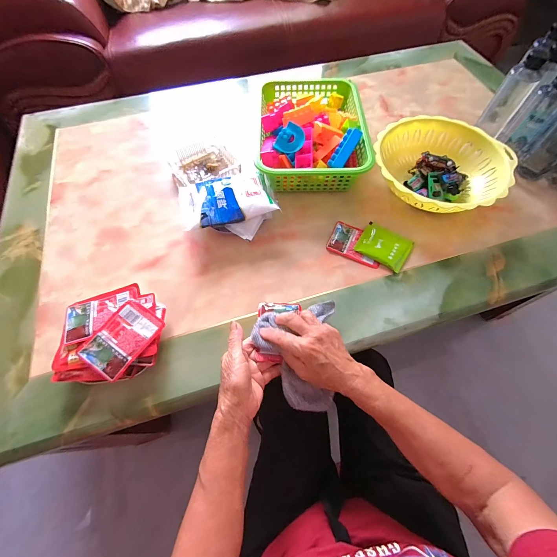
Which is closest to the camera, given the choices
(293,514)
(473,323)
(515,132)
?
(293,514)

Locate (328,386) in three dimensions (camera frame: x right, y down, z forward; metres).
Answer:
(0.063, 0.137, 0.359)

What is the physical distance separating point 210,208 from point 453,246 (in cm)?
44.2

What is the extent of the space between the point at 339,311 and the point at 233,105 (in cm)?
59.3

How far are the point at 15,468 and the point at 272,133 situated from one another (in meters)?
1.090

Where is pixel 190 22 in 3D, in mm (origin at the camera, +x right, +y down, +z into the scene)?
(-343, -996, 1095)

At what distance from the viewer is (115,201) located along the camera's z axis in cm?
57.1

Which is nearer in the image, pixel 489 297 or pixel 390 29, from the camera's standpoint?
pixel 489 297

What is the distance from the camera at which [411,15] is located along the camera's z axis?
1.154m

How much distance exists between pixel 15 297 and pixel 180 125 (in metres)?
0.506

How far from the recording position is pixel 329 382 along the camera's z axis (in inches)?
14.02

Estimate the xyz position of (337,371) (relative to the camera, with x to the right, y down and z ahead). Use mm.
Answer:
(74, 116, 351)

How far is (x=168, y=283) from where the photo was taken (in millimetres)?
486

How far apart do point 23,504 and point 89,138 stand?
3.137 ft

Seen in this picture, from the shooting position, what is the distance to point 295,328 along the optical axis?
15.13 inches

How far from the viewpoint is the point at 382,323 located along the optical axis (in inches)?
17.73

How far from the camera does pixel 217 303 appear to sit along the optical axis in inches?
18.44

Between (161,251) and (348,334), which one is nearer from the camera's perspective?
(348,334)

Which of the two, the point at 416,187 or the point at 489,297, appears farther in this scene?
the point at 416,187

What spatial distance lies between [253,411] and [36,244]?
515mm

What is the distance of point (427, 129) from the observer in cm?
59.5

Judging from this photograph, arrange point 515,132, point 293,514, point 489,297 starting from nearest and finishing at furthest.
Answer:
point 293,514 → point 489,297 → point 515,132

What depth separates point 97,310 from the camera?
41.9cm
